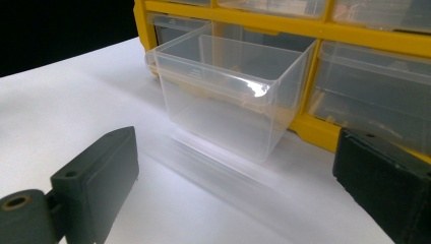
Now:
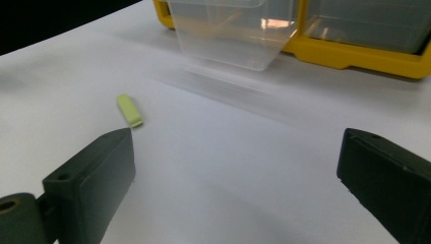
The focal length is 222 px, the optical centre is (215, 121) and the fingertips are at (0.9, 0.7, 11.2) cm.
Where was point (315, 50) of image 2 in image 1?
[319, 133]
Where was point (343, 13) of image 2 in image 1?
[348, 90]
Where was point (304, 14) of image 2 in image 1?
[309, 92]
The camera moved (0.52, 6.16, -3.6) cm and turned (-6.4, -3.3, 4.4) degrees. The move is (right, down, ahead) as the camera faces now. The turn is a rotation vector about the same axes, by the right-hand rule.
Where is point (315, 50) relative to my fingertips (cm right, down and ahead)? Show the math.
In image 1: (319, 133)
Lens distortion: small
Corrected for the turn = (319, 133) rotated by (6.4, 3.3, -4.4) degrees = (335, 99)
Disparity in y = 99 - 50 = 49 px
Pixels from centre = 99 - 121 = -22 px
Depth = (focal length * move down - pixels from centre * move ahead) / disparity = (222 * 6.16 - (-22) * (-3.6)) / 49 = (1367.52 - 79.2) / 49 = 1288.32 / 49 = 26.3 cm
Right of the camera ≈ 12.0 cm
Down from the camera ≈ -8.5 cm
Offset = (right, down, depth) - fingertips = (12.0, -8.5, 26.3) - (0.9, 0.7, 11.2) = (11.1, -9.2, 15.1) cm
Between the fingers? no
